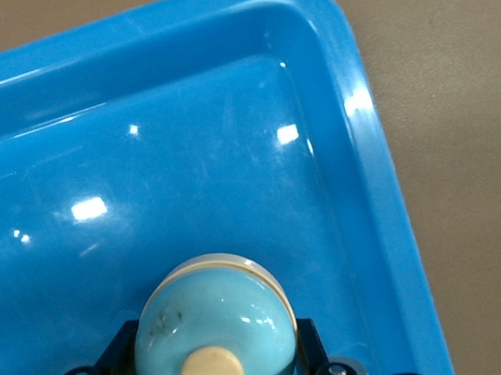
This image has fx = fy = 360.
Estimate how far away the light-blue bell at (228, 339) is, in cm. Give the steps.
Physical size: about 5.6 cm
Opposite edges: (136, 339), (296, 339)
Size in pixels = 296 - 136 = 160 px
Distance = focal length * physical size / size in pixels = 360 * 5.6 / 160 = 12.6 cm
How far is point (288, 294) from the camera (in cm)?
17.8
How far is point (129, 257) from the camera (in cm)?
18.0
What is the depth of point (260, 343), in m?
0.117
